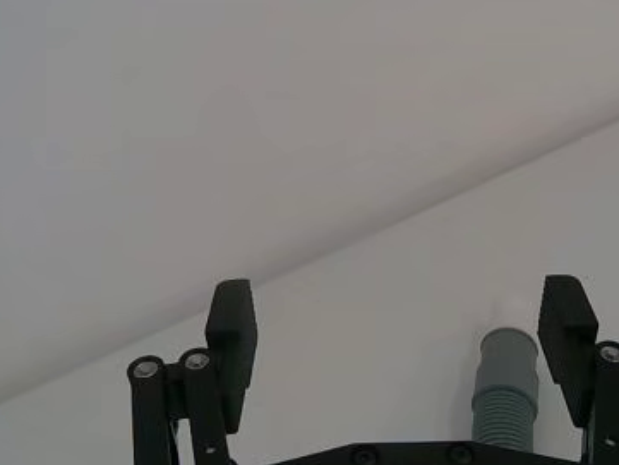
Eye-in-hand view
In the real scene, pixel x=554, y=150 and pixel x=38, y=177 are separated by 11.9 inches, point to point.
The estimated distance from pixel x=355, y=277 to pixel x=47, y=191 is 5.9 inches.
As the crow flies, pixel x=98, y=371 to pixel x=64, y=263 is 2.1 inches.
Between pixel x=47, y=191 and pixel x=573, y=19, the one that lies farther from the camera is pixel x=573, y=19.
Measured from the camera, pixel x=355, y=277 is 13.7 inches away.
